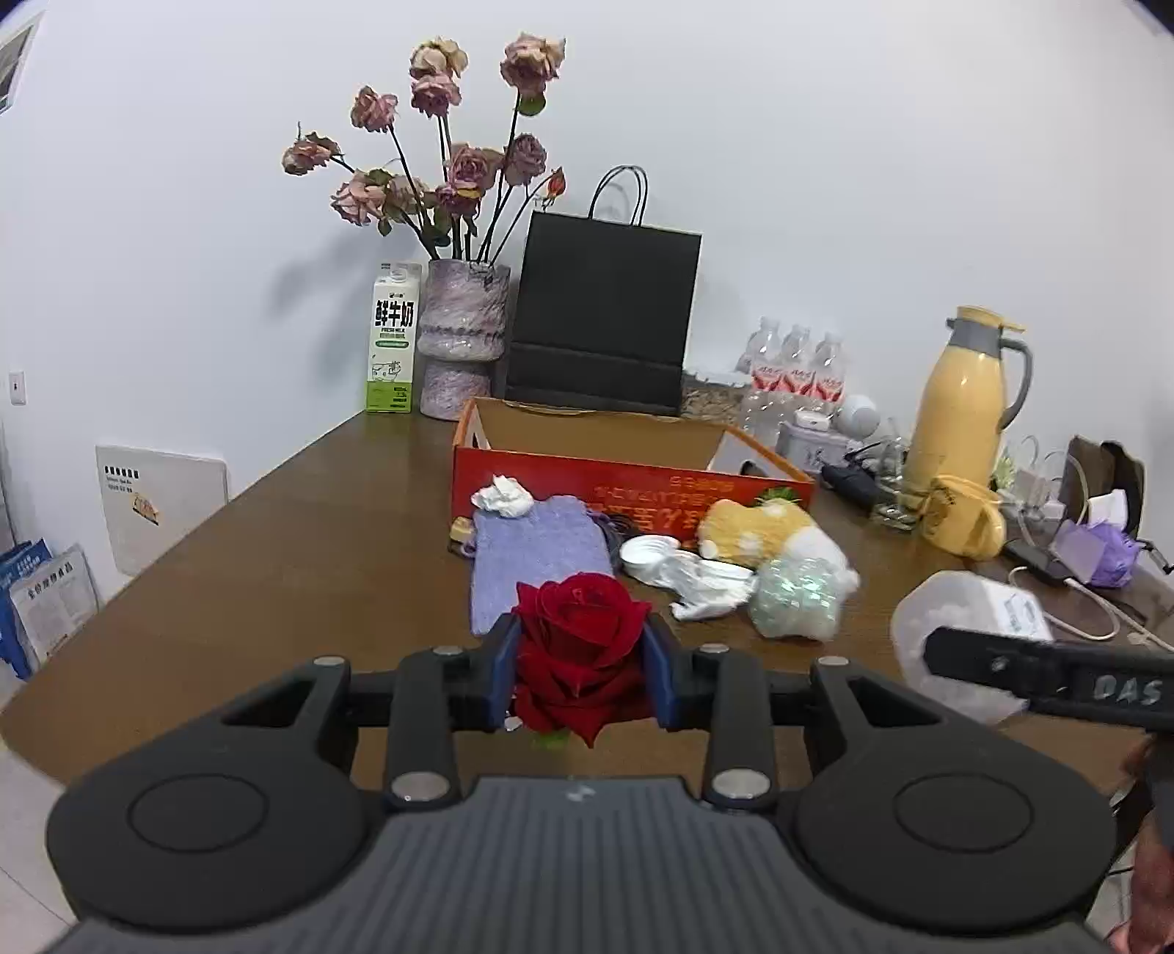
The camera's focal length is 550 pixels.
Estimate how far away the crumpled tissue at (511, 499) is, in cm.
43.2
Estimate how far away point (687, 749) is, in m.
0.252
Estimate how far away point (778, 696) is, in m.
0.095
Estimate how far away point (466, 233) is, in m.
0.698
